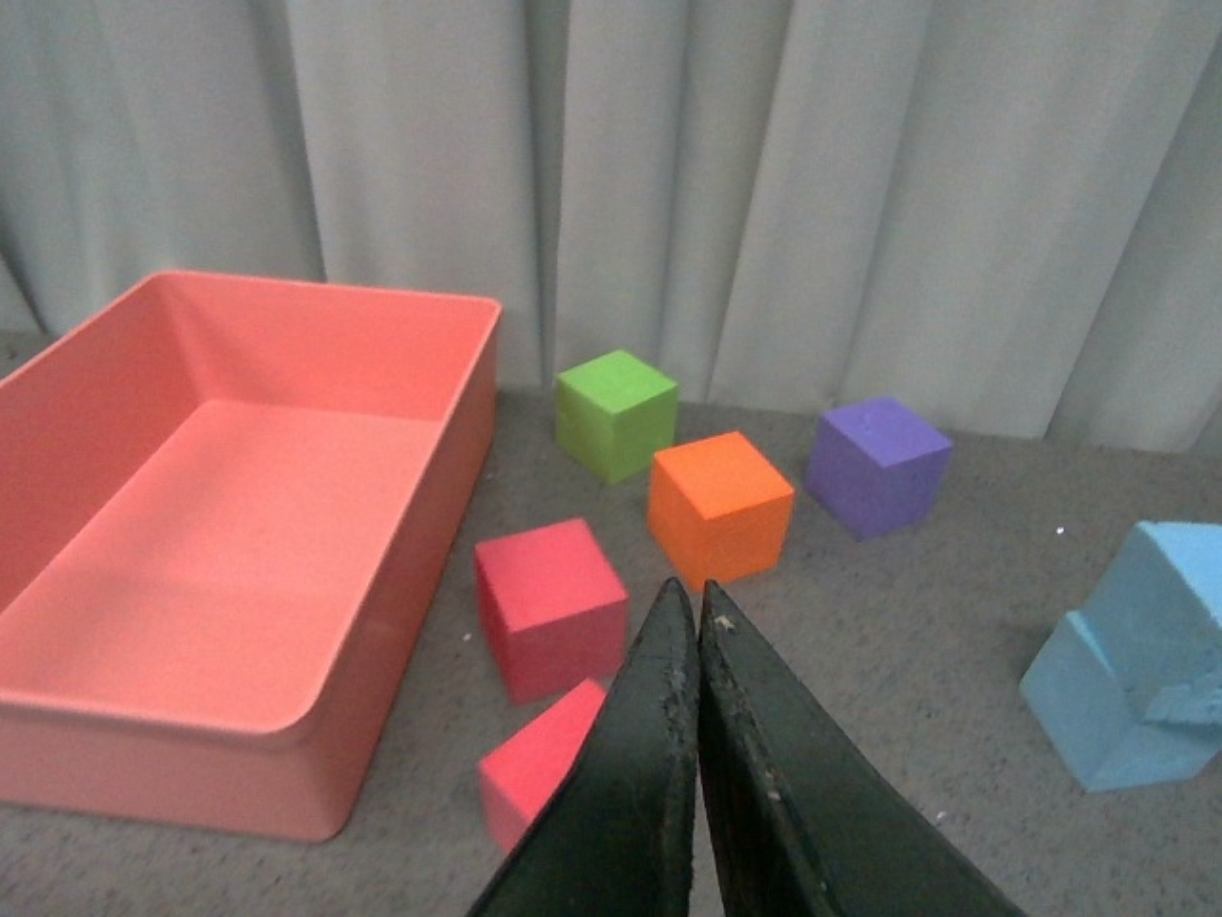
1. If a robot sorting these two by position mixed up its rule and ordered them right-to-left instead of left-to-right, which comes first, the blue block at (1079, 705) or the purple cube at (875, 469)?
the blue block
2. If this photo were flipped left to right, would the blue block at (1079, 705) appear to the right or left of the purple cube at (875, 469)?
left
